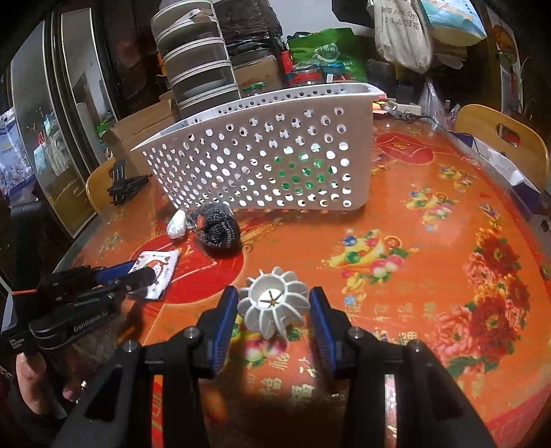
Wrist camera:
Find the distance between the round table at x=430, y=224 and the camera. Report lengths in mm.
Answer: 177mm.
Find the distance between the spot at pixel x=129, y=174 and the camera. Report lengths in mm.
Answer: 498mm.
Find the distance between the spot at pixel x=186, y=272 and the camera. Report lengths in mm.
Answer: 210mm.
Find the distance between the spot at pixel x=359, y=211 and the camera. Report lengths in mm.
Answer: 217mm.
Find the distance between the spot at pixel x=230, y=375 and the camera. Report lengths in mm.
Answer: 124mm.
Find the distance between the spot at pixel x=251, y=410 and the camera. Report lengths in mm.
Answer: 102mm.
